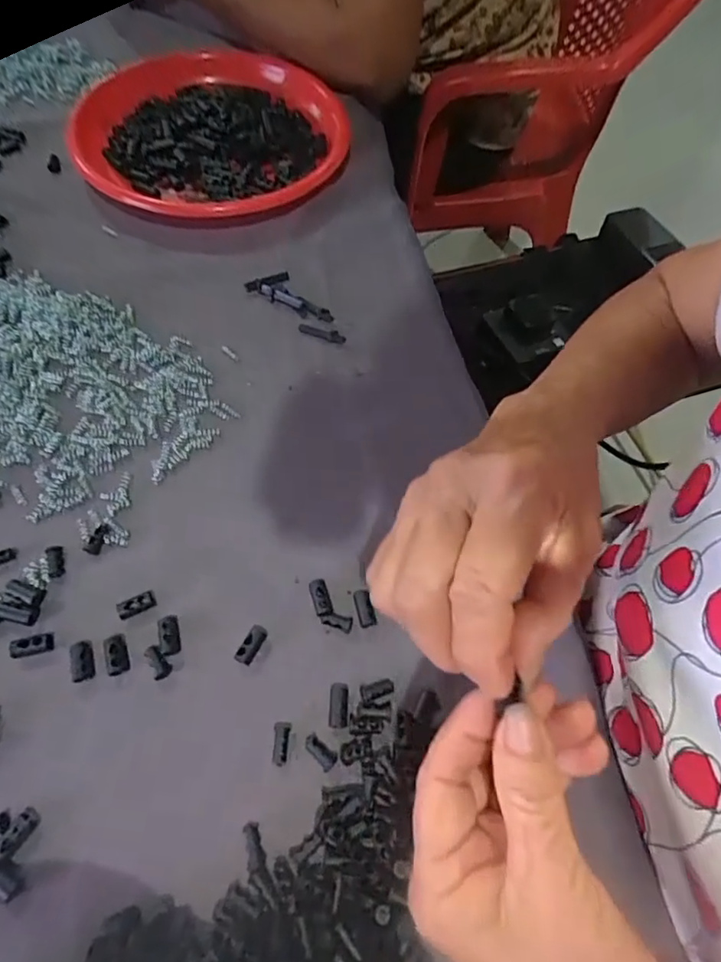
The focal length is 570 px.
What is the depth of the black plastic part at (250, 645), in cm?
29.7
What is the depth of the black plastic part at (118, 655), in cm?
29.0
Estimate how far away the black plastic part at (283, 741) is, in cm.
27.7
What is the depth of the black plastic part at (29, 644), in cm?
28.8
